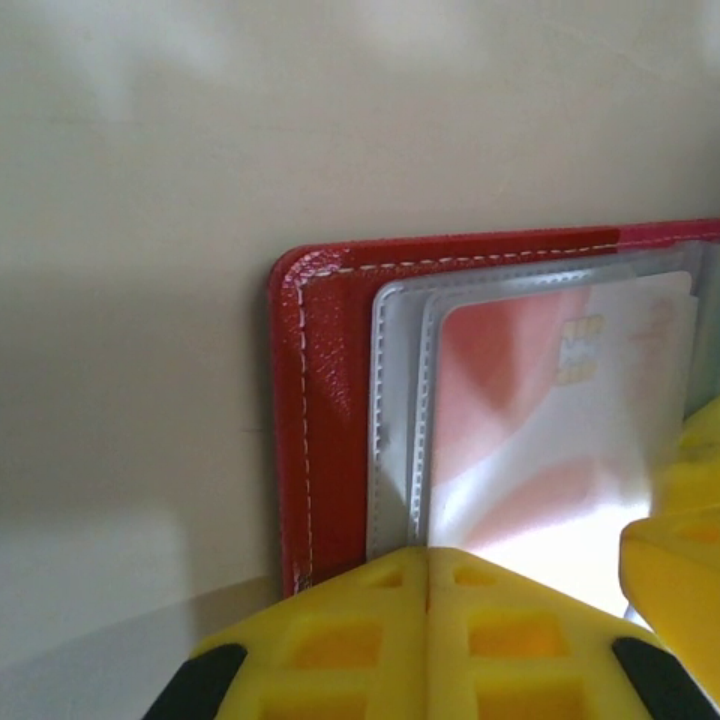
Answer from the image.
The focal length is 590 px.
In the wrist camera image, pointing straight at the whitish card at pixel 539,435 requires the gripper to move up.
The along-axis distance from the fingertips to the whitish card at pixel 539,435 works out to 1.3 cm.
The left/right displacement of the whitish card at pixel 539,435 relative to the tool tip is 1.8 cm right.
